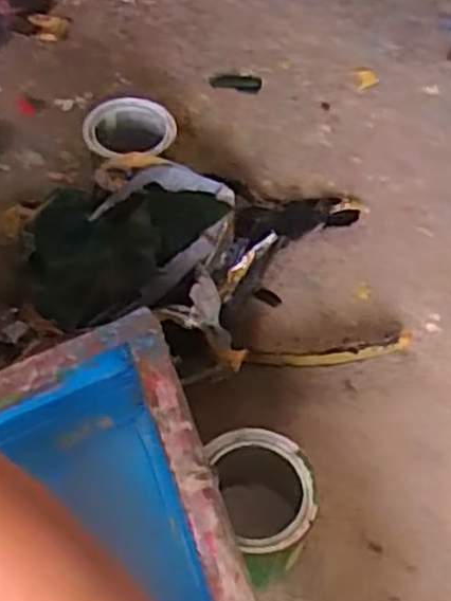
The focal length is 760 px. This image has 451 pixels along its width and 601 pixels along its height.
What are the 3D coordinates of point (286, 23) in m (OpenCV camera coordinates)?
(0.096, -0.437, 1.196)

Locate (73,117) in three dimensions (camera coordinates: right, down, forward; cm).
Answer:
(-21.1, -25.4, 105.5)

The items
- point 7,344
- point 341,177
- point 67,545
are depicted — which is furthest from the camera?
point 341,177

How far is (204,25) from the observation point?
1177 millimetres

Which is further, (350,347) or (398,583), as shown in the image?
(350,347)

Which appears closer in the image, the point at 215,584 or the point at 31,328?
the point at 215,584

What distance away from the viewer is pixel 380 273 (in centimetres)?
93.1

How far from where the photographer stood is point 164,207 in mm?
863

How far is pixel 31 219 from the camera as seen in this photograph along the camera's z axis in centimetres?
92.4

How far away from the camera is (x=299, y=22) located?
1.20 metres

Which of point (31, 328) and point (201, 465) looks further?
point (31, 328)

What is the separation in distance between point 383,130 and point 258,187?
0.696 feet

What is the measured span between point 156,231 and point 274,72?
439mm

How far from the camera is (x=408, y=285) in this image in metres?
0.93

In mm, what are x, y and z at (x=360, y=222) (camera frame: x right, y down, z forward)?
(172, -99, 966)

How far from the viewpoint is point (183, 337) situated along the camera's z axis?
0.80m

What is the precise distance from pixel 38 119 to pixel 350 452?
24.63 inches

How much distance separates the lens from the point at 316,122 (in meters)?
1.07

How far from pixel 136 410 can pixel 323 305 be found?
12.34 inches

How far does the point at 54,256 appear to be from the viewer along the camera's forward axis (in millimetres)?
869

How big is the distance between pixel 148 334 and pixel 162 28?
66.2 cm

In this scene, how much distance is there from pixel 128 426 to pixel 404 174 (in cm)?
55.6

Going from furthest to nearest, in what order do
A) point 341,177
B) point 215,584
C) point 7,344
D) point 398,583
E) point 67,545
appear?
point 341,177 → point 7,344 → point 398,583 → point 215,584 → point 67,545
